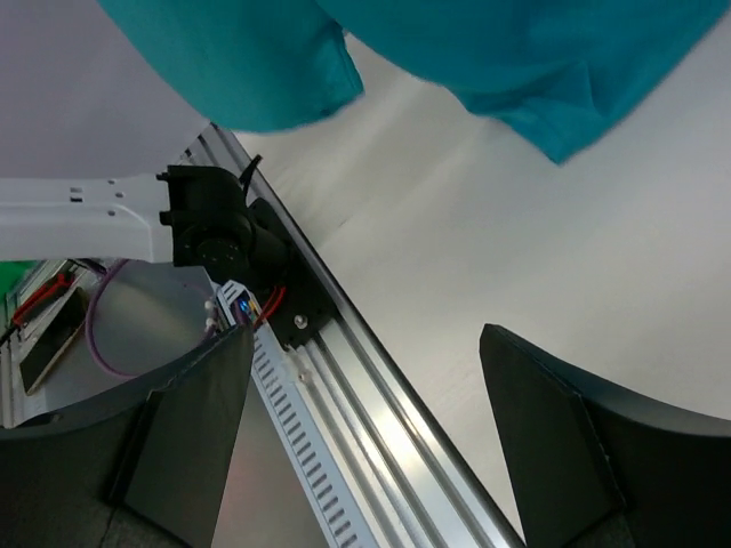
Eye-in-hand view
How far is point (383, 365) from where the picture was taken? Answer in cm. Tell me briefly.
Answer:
Maybe 39.3 centimeters.
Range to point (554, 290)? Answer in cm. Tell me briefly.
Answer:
Approximately 34.6 centimeters.
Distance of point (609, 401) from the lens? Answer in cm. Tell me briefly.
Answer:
Its depth is about 8.4 centimeters.
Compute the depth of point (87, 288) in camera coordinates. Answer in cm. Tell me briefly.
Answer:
The depth is 69.4 centimeters.
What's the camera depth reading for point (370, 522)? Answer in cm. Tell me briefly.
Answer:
Point (370, 522) sits about 35.1 centimeters away.
